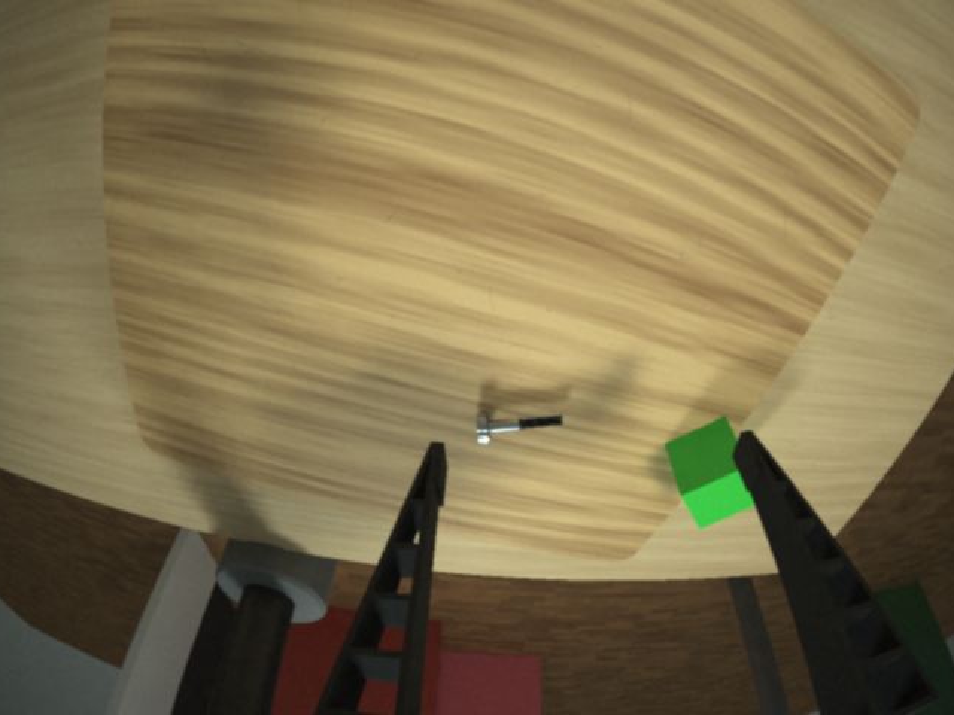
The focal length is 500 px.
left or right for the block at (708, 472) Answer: right
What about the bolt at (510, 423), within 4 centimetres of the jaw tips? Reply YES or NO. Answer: NO
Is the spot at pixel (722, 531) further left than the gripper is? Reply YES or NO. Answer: NO
